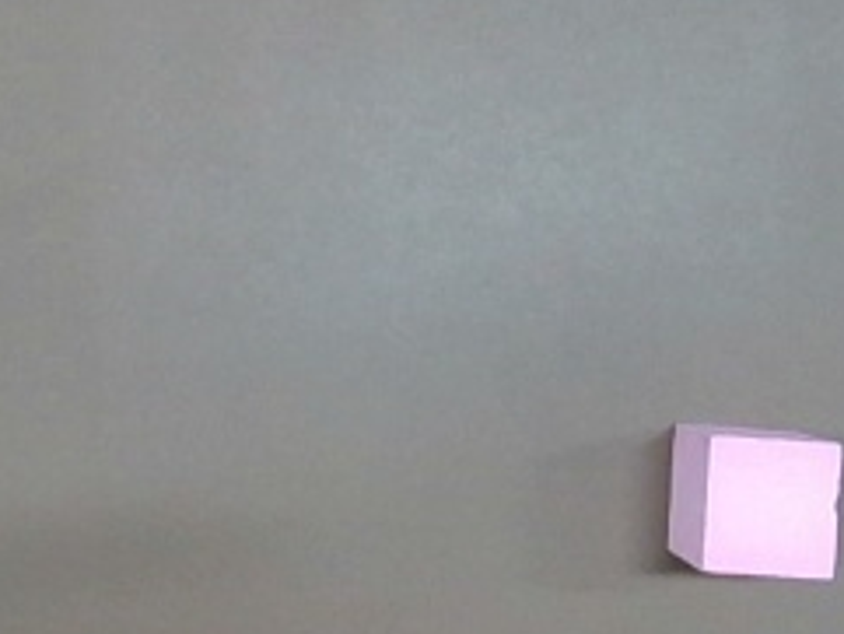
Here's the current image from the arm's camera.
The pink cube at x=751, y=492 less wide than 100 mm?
yes

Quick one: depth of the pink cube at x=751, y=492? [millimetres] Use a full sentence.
Seen from the camera, the pink cube at x=751, y=492 lies at a depth of 599 mm.

